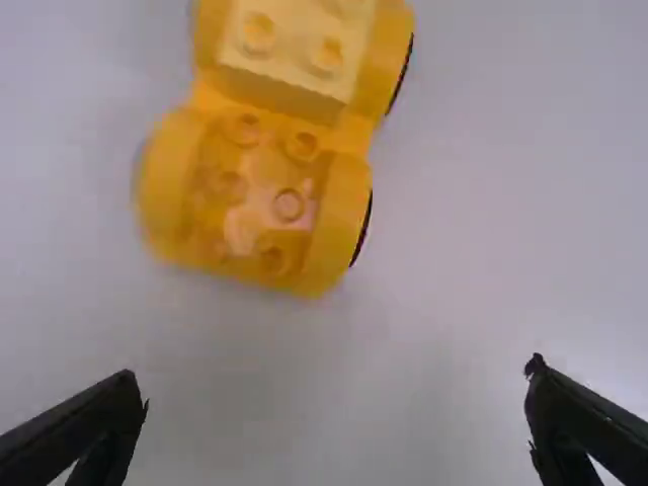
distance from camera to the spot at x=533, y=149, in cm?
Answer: 14.1
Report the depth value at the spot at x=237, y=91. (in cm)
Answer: 9.9
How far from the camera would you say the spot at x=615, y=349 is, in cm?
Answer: 14.1
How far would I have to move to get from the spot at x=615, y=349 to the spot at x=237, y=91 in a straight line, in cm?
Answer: 15.3
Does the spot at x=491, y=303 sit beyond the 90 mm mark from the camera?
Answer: Yes
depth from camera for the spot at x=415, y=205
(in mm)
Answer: 134
